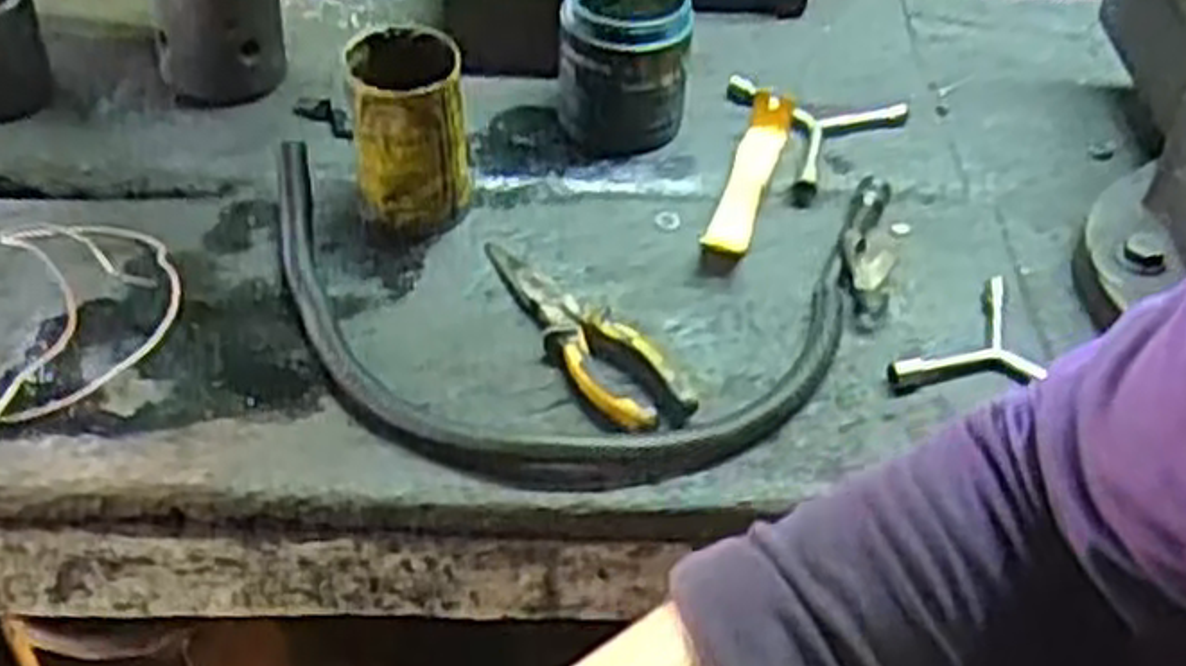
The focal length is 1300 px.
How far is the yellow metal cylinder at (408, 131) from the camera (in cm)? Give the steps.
Endpoints: (399, 25), (419, 238)
Actual span ≈ 13.9 cm
Span in the image = sqrt((419 - 399)^2 + (238 - 25)^2) = 214 px
Distance from the camera = focal length * actual span / span in the image = 1300 * 13.9 / 214 = 84.4 cm
